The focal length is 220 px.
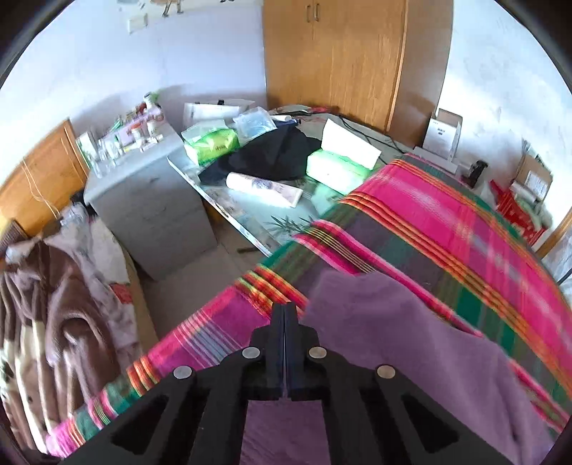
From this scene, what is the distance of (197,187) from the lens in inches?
18.49

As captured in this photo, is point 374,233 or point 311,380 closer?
point 311,380

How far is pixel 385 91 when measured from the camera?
0.57m

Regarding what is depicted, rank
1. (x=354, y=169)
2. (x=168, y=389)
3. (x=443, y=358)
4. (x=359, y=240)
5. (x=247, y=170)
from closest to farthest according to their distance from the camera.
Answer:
1. (x=168, y=389)
2. (x=443, y=358)
3. (x=359, y=240)
4. (x=354, y=169)
5. (x=247, y=170)

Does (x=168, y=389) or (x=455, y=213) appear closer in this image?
(x=168, y=389)

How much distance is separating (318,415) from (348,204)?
204mm

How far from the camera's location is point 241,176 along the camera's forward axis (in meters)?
0.42

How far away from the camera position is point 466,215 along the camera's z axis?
22.7cm

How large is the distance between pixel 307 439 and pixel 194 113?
1.12 metres

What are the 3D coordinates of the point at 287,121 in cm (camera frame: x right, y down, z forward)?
(1.0, -42.1, 62.0)

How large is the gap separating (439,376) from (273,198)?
1.276 ft

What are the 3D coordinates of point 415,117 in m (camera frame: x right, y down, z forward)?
(0.597, -0.608, 0.729)

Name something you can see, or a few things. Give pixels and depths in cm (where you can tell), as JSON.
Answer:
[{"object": "grey drawer chest", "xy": [150, 200], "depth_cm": 68.0}, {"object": "bench", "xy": [250, 211], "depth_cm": 40.9}, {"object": "black cloth", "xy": [275, 154], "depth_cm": 48.2}, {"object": "wooden wardrobe", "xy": [343, 61]}]

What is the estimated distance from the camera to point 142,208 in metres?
0.68

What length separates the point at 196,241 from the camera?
3.186 ft

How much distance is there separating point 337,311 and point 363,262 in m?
0.07

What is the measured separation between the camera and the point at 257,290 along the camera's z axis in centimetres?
17.7

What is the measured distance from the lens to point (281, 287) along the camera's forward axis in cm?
17.8
